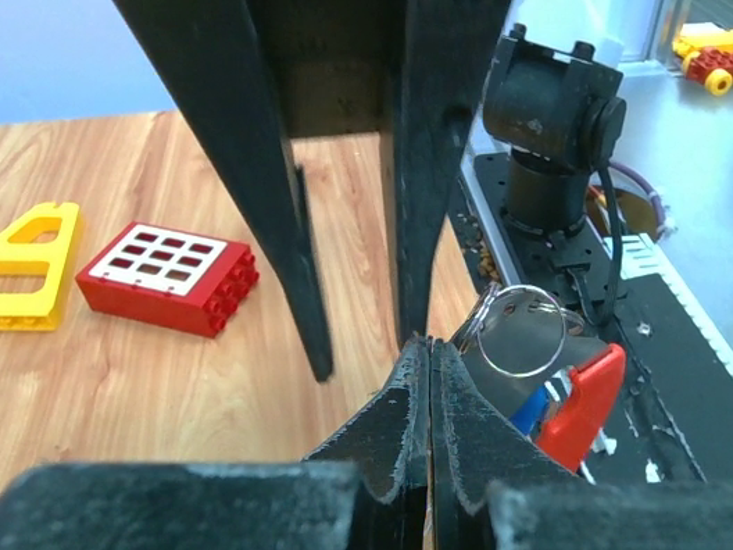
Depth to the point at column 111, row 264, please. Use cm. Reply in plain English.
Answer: From the lens, the point at column 111, row 264 is about 42.5 cm away.
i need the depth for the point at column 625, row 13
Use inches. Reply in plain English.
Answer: The camera is separated from the point at column 625, row 13 by 26.1 in.
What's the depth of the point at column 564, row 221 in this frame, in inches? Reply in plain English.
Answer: The z-distance from the camera to the point at column 564, row 221 is 17.5 in.
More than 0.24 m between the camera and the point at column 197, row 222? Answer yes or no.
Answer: Yes.
